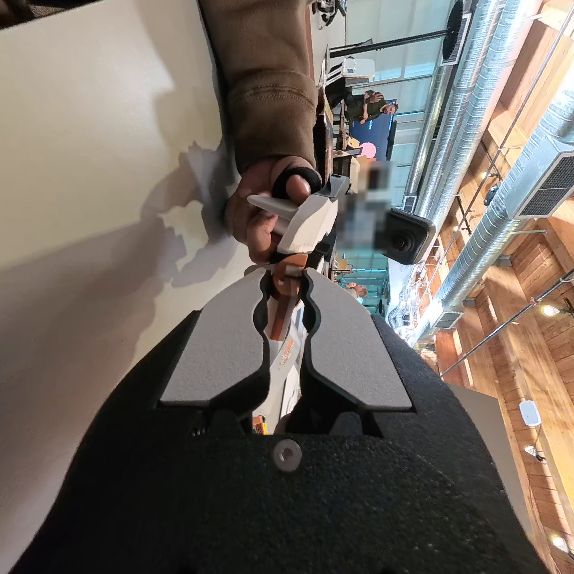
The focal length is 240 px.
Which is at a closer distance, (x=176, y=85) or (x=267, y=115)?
(x=176, y=85)

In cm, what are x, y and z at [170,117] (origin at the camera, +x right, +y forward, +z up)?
(-8.4, 17.4, 12.3)

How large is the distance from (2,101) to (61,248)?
0.055 metres

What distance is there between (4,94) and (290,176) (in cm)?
14.0

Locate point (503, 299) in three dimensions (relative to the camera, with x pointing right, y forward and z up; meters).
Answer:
(3.112, 3.460, -0.183)

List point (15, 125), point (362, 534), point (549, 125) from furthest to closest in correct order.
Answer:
point (549, 125)
point (15, 125)
point (362, 534)

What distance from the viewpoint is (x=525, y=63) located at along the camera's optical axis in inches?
138.53

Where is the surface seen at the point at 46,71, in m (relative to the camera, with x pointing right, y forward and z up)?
(-0.102, 0.103, 0.092)

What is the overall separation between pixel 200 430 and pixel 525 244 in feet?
16.003

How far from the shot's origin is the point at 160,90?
164mm

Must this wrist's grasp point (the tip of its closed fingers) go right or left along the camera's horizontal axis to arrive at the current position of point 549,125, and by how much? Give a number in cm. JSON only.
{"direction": "right", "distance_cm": 221.0}

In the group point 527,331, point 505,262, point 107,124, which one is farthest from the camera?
point 505,262

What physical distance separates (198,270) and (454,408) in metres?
0.198

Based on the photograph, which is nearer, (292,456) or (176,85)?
(292,456)

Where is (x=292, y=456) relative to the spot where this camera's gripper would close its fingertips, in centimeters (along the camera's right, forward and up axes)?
(0.2, -9.3, -4.5)

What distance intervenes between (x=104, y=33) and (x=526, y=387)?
13.981 ft

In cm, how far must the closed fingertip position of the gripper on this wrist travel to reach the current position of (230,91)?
20.9

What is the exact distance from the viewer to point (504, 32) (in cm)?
304.4

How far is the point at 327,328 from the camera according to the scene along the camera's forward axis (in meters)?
0.088

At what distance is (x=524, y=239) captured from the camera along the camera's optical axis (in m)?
3.485

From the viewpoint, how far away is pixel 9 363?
0.309ft

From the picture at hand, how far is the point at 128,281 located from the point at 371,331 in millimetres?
140

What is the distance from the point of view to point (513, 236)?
2805 millimetres

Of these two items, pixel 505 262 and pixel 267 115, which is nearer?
pixel 267 115

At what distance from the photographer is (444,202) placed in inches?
193.96

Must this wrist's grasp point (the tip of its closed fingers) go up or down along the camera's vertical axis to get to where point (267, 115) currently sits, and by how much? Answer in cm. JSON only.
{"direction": "up", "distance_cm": 15.6}

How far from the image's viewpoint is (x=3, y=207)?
0.299ft
